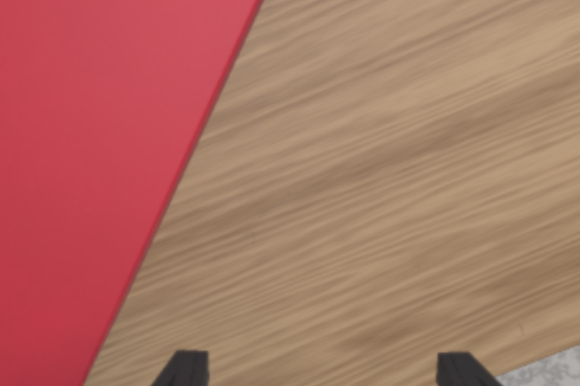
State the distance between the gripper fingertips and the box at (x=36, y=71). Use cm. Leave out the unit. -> 9.2
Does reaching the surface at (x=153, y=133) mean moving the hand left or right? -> left
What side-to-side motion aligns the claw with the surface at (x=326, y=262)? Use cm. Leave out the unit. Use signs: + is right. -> +0.9
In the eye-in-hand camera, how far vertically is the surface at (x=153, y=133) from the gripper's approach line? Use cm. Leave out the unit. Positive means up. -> +4.4
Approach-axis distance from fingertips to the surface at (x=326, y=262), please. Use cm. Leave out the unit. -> 10.5
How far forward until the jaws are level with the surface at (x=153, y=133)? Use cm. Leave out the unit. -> 2.8
